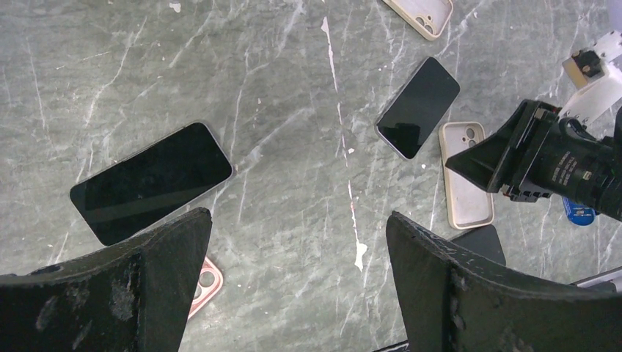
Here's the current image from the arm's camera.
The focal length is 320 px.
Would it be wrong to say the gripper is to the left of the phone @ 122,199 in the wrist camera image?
yes

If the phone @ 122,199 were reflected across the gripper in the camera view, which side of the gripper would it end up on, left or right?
right

